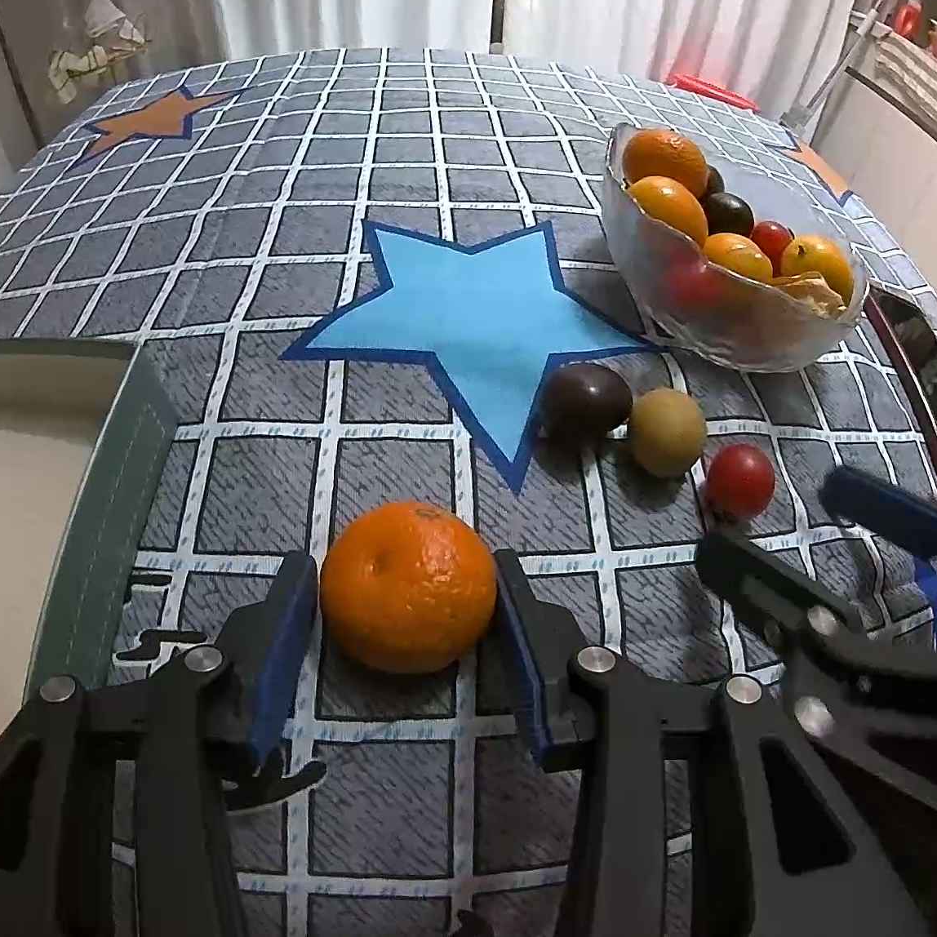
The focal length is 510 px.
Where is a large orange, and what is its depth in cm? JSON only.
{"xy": [406, 581], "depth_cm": 9.3}
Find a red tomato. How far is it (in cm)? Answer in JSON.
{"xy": [738, 481], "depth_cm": 12.3}
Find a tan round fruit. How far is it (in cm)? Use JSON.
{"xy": [665, 426], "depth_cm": 12.9}
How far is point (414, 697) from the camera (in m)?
0.110
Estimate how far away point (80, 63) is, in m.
0.816
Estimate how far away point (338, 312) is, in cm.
17.8
